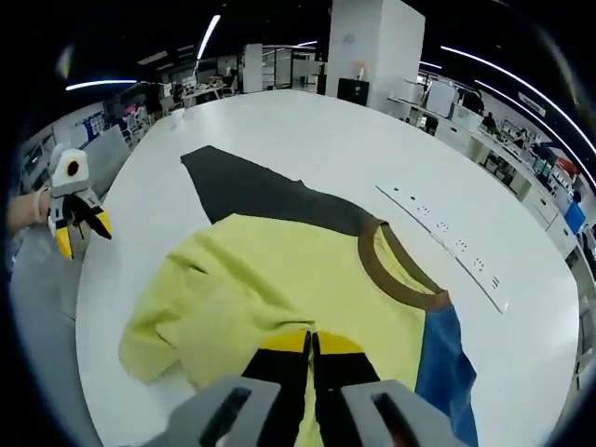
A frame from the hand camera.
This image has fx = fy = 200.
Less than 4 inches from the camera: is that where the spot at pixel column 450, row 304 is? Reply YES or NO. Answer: NO
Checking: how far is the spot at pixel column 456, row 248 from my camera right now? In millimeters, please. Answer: 232 millimeters
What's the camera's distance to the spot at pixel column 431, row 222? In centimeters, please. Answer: 26.5 centimeters
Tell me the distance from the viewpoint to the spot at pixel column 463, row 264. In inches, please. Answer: 8.4 inches
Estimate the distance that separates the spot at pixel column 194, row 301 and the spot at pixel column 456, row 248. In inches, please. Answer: 13.3 inches
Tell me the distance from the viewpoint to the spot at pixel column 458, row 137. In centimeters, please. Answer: 132.3 centimeters
